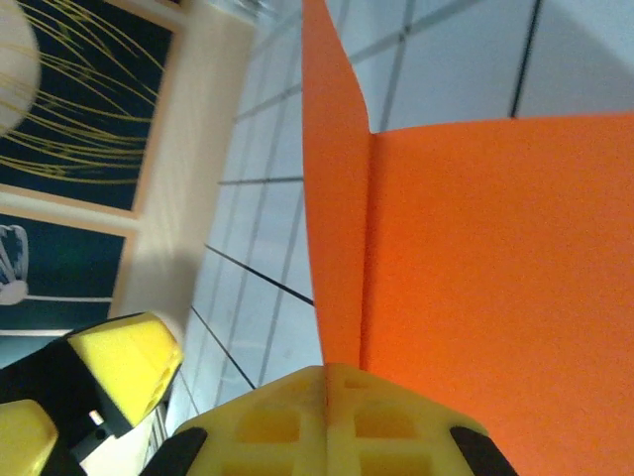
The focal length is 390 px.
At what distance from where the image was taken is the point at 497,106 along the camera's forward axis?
0.189 metres

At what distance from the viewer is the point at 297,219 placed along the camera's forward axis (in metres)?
0.355

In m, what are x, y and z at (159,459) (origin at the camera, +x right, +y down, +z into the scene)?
(-0.023, 0.032, 0.057)

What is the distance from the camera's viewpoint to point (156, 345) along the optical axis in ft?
0.615

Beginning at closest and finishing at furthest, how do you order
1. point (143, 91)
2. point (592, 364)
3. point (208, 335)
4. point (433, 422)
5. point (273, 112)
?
point (433, 422) < point (592, 364) < point (273, 112) < point (208, 335) < point (143, 91)

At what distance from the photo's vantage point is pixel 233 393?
411 millimetres

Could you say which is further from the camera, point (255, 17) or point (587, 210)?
point (255, 17)

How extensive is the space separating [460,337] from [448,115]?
4.76 inches

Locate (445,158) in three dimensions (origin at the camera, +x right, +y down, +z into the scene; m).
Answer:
(0.064, -0.042, 0.193)

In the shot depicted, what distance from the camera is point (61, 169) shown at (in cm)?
59.4

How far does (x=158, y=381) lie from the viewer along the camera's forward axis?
0.192m

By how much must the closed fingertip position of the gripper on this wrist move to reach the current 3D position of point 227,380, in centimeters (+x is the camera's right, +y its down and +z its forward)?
(-10.1, 11.8, 33.9)

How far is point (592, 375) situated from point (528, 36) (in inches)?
5.90

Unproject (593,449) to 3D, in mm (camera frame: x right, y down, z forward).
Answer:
(93, 70, 130)

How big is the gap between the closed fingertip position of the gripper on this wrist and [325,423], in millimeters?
29

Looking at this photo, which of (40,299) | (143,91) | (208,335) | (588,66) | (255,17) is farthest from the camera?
(255,17)

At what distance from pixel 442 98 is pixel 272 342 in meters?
0.242

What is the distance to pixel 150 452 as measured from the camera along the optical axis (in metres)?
0.684

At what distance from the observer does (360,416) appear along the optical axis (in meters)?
0.070

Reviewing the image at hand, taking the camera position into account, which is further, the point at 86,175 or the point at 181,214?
the point at 181,214

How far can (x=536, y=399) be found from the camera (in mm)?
147

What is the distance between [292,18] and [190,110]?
0.278 m

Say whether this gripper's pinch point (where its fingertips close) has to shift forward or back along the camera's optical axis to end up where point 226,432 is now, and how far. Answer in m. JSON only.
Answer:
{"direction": "back", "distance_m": 0.030}

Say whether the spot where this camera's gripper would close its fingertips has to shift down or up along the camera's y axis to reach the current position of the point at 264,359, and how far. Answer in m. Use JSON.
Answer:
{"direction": "down", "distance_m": 0.073}

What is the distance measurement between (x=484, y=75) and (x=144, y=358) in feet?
0.729

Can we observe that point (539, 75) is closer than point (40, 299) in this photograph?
Yes

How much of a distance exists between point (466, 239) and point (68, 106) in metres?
0.640
